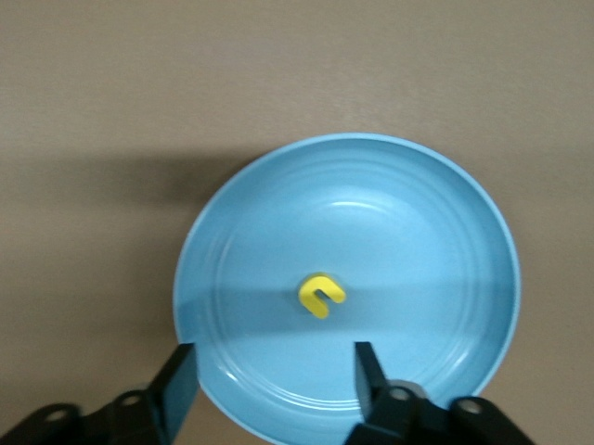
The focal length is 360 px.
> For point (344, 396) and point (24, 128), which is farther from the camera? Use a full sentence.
Of point (344, 396) and point (24, 128), the more distant from the viewpoint is point (344, 396).
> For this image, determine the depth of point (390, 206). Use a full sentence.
The z-distance from the camera to point (390, 206) is 21.0cm.
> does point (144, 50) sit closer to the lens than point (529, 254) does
Yes
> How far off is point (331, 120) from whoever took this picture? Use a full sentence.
The estimated depth of point (331, 120) from the camera is 20.3cm.
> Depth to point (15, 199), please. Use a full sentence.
In camera coordinates, point (15, 199) has a depth of 20.7cm.
